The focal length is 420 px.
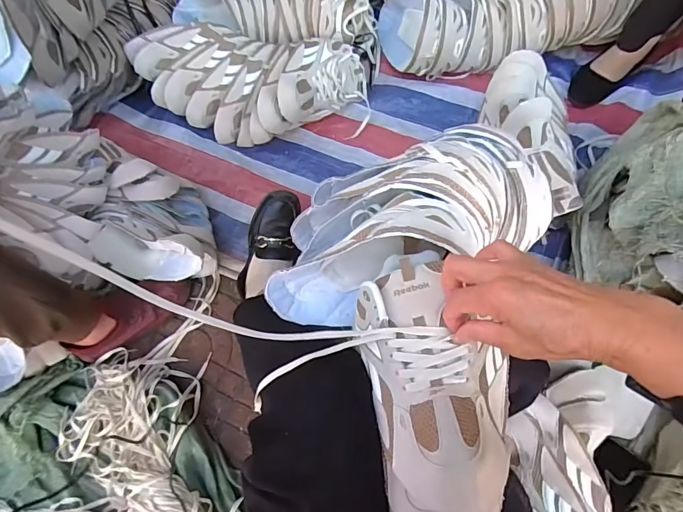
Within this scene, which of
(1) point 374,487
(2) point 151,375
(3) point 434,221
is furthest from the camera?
(2) point 151,375

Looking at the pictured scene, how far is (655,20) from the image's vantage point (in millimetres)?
743

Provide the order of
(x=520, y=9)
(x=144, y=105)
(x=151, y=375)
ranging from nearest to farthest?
(x=151, y=375) → (x=520, y=9) → (x=144, y=105)

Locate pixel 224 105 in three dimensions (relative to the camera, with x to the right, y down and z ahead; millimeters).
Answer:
(-236, -304, 859)

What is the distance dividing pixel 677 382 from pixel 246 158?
846 mm

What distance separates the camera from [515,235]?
1.698 ft

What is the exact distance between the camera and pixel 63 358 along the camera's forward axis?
0.78 meters

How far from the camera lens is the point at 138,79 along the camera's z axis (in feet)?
3.21

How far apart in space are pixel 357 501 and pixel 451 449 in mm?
105

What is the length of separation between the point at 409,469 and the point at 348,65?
0.77m

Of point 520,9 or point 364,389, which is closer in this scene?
point 364,389

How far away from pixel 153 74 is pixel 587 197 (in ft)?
2.83

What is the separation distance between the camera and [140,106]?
39.39 inches

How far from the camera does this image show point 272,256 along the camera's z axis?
2.563 ft

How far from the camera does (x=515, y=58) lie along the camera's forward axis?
76.2cm

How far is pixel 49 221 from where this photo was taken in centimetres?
65.6

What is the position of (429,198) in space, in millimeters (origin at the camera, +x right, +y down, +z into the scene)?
(94, -62, 456)

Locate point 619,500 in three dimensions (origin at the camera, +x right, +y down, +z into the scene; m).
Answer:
(0.445, 0.391, 0.680)

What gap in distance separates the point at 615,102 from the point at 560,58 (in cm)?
15.8

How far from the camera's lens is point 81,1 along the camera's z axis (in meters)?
0.80

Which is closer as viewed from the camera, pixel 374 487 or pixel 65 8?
pixel 374 487

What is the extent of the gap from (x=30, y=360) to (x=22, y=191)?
302 mm

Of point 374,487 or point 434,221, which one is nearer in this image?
point 374,487
